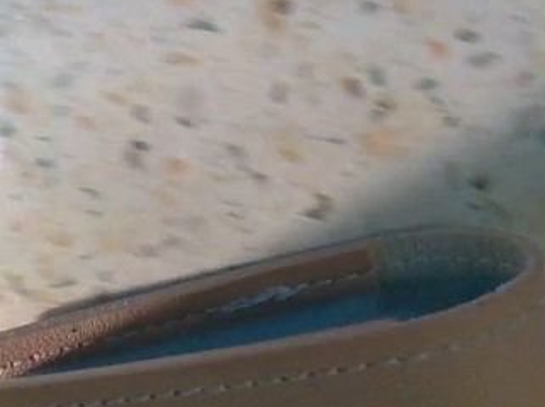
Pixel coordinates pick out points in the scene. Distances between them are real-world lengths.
Find the distance between the spot at x=218, y=384 and the spot at x=472, y=158.
It's about 41 millimetres.
Give an estimate of the distance between the spot at x=270, y=119 and the spot at x=432, y=295.
Looks like 30 millimetres.
Estimate how far from the lens the spot at x=218, y=384 is.
Maybe 70 millimetres.
Does the spot at x=9, y=144 fall at a range of less than 200 millimetres from the camera? True or false?
True.
What depth would a depth sensor at the camera report for the spot at x=432, y=295?
84 millimetres.
I want to know how far the spot at x=270, y=119 is from the camera.
Approximately 82 millimetres.
distance camera the spot at x=248, y=17
Roughly 77 millimetres.
